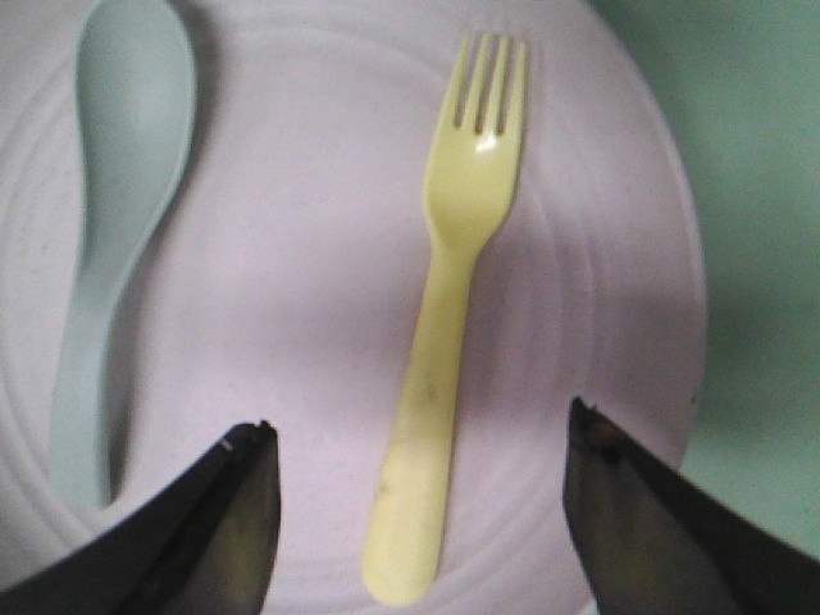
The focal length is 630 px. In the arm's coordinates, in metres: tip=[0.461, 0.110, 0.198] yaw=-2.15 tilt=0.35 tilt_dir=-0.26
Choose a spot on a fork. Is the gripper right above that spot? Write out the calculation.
Fork: pixel (470, 180)
Spot straight below the gripper: (445, 398)
Error right in the picture ≈ 0.009 m
Error up in the picture ≈ 0.061 m
Picture right, in the arm's axes = (cos(yaw), sin(yaw)) = (cos(-2.15), sin(-2.15)) = (-0.547, -0.837)
Picture up, in the arm's axes = (-sin(yaw), cos(yaw)) = (0.837, -0.547)
Move = error right × picture right + error up × picture up = 0.009 × (-0.547, -0.837) + 0.061 × (0.837, -0.547) = (0.046, -0.041) m
Target = tip + move = (0.461, 0.110) + (0.046, -0.041) = (0.507, 0.069) m
Length of the move = √(0.046² + (-0.041)²) = 0.062 m
Lined up (within 0.02 m)? 0.062 ≥ 0.02, so no
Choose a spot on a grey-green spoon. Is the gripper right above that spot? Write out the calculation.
Grey-green spoon: pixel (135, 58)
Spot straight below the gripper: (445, 398)
Error right in the picture ≈ -0.082 m
Error up in the picture ≈ 0.096 m
Picture right, in the arm's axes = (cos(yaw), sin(yaw)) = (cos(-2.15), sin(-2.15)) = (-0.547, -0.837)
Picture up, in the arm's axes = (-sin(yaw), cos(yaw)) = (0.837, -0.547)
Move = error right × picture right + error up × picture up = -0.082 × (-0.547, -0.837) + 0.096 × (0.837, -0.547) = (0.125, 0.016) m
Target = tip + move = (0.461, 0.110) + (0.125, 0.016) = (0.586, 0.126) m
Length of the move = √(0.125² + 0.016²) = 0.126 m
Lined up (within 0.02 m)? 0.126 ≥ 0.02, so no
